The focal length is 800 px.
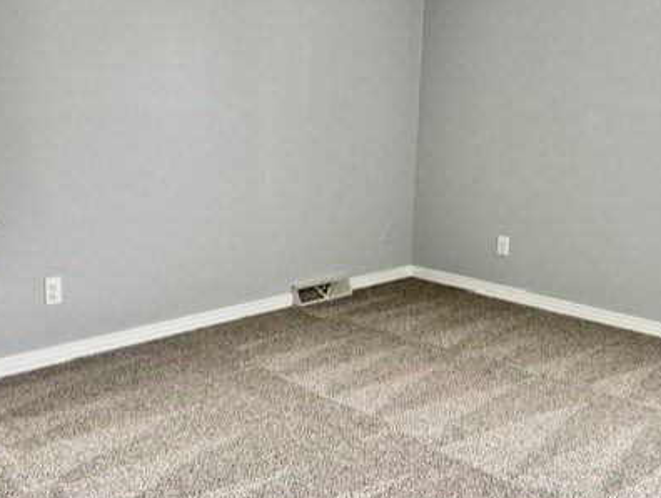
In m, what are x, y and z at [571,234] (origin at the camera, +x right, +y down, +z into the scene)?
(1.37, -0.08, 4.51)

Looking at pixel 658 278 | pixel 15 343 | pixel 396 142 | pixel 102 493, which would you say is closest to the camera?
pixel 102 493

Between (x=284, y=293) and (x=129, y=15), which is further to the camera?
(x=284, y=293)

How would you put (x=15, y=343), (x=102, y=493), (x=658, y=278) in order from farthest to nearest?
(x=658, y=278), (x=15, y=343), (x=102, y=493)

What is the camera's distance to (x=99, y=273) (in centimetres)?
376

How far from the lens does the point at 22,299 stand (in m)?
3.53

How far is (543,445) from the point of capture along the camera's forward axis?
2976mm

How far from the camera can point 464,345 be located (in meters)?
4.07

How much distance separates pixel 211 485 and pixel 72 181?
1613 mm

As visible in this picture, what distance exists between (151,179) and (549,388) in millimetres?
2087

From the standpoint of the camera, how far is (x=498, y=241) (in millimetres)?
4850

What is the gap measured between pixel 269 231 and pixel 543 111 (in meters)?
1.70

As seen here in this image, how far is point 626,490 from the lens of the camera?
2.66 metres

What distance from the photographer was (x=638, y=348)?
4.03 meters

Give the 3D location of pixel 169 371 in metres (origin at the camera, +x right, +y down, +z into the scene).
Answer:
(-0.72, 0.55, 3.61)

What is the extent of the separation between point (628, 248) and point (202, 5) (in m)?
2.56

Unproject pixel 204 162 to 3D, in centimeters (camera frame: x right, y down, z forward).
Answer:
(-64, -44, 407)

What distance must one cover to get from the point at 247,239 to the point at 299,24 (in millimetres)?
1212

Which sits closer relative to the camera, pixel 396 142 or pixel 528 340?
pixel 528 340

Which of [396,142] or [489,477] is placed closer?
[489,477]

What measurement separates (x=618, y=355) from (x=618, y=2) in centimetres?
182

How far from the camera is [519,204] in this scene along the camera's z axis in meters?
4.71

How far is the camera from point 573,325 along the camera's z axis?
4390 mm
